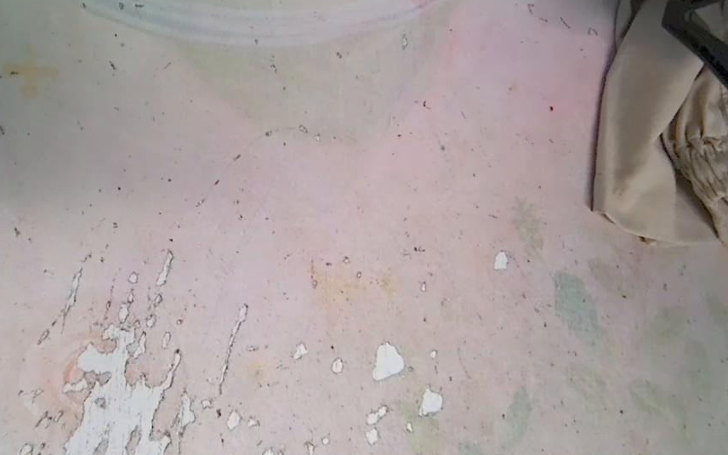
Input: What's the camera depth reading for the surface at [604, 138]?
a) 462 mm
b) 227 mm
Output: a
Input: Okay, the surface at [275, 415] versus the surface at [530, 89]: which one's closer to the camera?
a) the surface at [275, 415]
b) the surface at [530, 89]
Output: a
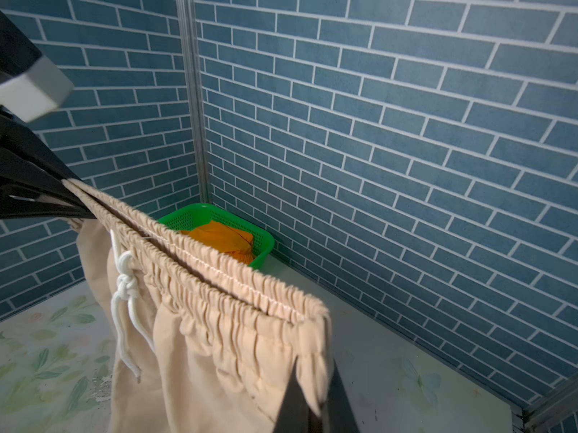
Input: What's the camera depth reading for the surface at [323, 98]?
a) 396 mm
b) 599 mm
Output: b
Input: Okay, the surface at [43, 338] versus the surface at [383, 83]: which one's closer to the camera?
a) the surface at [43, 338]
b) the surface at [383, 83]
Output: b
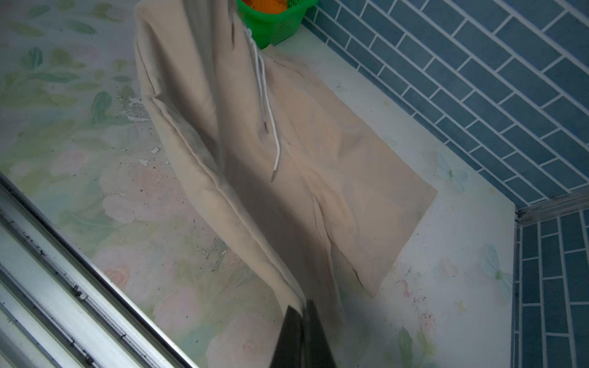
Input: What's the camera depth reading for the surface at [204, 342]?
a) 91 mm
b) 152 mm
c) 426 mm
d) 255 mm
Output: d
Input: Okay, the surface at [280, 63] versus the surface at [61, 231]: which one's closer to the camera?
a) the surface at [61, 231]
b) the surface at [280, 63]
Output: a
